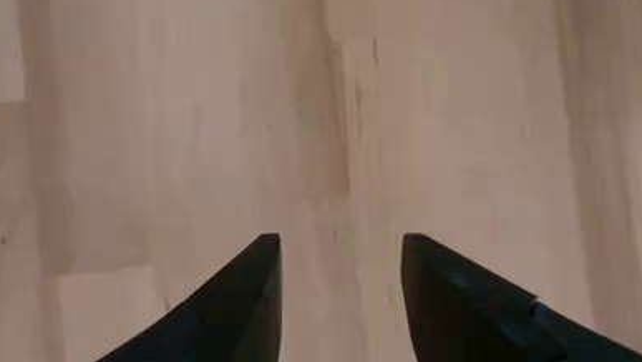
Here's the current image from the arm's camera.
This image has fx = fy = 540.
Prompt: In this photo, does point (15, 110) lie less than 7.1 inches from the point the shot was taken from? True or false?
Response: False

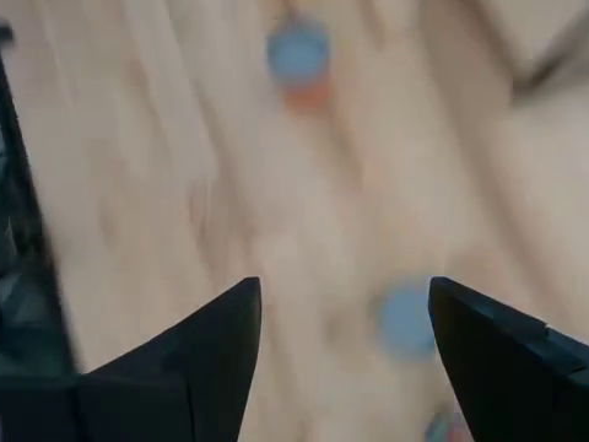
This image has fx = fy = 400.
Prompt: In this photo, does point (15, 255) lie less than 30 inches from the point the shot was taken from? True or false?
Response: True

